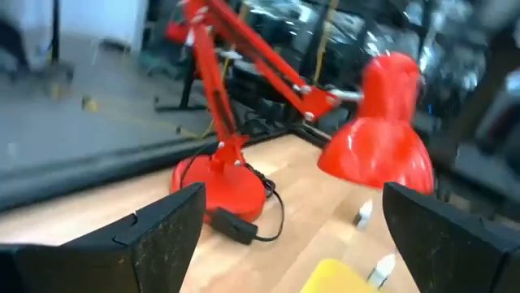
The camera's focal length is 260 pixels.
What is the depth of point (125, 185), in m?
0.358
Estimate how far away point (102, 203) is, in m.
0.315
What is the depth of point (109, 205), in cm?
31.7
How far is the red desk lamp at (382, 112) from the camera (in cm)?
27.0
